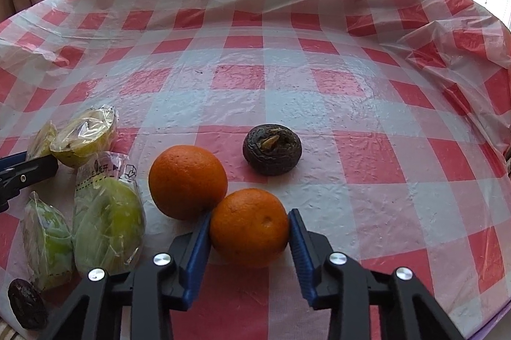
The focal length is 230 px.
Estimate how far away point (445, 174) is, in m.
0.16
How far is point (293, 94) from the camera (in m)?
0.22
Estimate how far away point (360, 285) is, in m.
0.06
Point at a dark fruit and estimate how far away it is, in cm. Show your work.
Position in the image: (271, 148)
Edge pixels: (242, 150), (301, 150)
Size in the image = 301 - 242 = 59 px
Real size: about 4.0 cm
Depth = focal length * real size / size in the image = 230 * 4.0 / 59 = 15.6 cm
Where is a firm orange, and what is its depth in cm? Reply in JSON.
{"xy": [249, 231], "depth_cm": 9.8}
